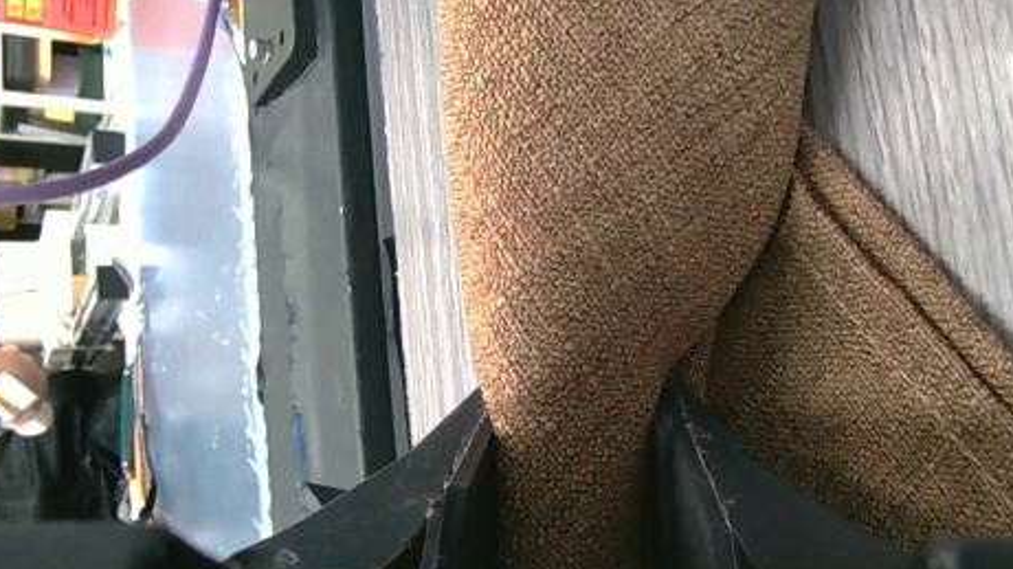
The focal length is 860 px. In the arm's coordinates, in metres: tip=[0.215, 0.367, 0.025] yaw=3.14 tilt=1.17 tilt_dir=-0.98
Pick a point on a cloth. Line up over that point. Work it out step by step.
Cloth: at (653, 216)
Going straight down, the gripper lands at: (659, 406)
Offset right in the image ≈ 0.034 m
Offset up in the image ≈ 0.031 m
Image right, in the arm's axes = (cos(yaw), sin(yaw)) = (cos(3.14), sin(3.14)) = (-1.000, 0.002)
Image up, in the arm's axes = (-sin(yaw), cos(yaw)) = (-0.002, -1.000)
Move = offset right × image right + offset up × image up = 0.034 × (-1.000, 0.002) + 0.031 × (-0.002, -1.000) = (-0.034, -0.031) m
Target = tip + move = (0.215, 0.367) + (-0.034, -0.031) = (0.181, 0.336) m
Length of the move = √((-0.034)² + (-0.031)²) = 0.046 m
Lined up before the move (within 0.02 m)? 0.046 ≥ 0.02, so no
